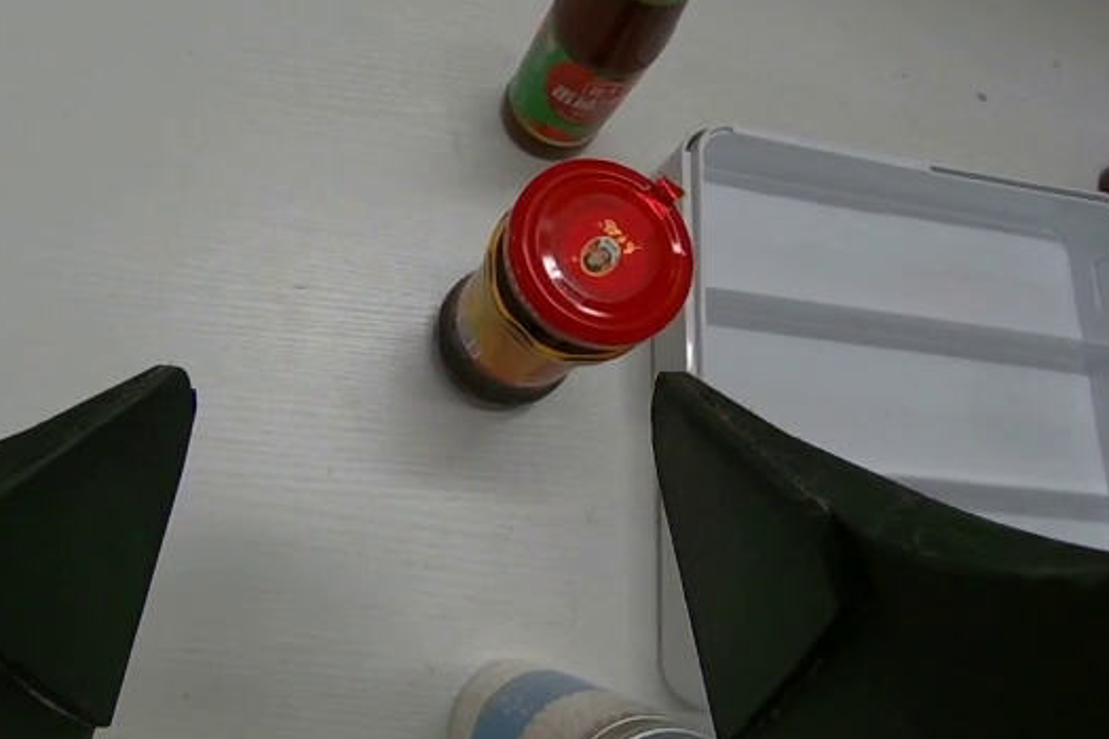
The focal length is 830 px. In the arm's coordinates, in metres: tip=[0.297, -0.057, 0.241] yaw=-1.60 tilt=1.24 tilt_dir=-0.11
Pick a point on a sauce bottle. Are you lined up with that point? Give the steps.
Sauce bottle: at (615, 13)
Spot straight below the gripper: (306, 509)
Gap right in the image ~ 0.100 m
Gap up in the image ~ 0.184 m
Image right, in the arm's axes = (cos(yaw), sin(yaw)) = (cos(-1.60), sin(-1.60)) = (-0.029, -1.000)
Image up, in the arm's axes = (-sin(yaw), cos(yaw)) = (1.000, -0.029)
Move = gap right * image right + gap up * image up = 0.100 * (-0.029, -1.000) + 0.184 * (1.000, -0.029) = (0.181, -0.105) m
New position = tip + move = (0.297, -0.057) + (0.181, -0.105) = (0.478, -0.162) m
Distance to move = sqrt(0.181**2 + (-0.105)**2) = 0.209 m
Lined up (within 0.02 m)? 0.209 >= 0.02, so no
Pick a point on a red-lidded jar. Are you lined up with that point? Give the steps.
Red-lidded jar: at (586, 267)
Spot straight below the gripper: (306, 509)
Gap right in the image ~ 0.074 m
Gap up in the image ~ 0.066 m
Image right, in the arm's axes = (cos(yaw), sin(yaw)) = (cos(-1.60), sin(-1.60)) = (-0.029, -1.000)
Image up, in the arm's axes = (-sin(yaw), cos(yaw)) = (1.000, -0.029)
Move = gap right * image right + gap up * image up = 0.074 * (-0.029, -1.000) + 0.066 * (1.000, -0.029) = (0.064, -0.076) m
New position = tip + move = (0.297, -0.057) + (0.064, -0.076) = (0.361, -0.133) m
Distance to move = sqrt(0.064**2 + (-0.076)**2) = 0.099 m
Lined up (within 0.02 m)? 0.099 >= 0.02, so no
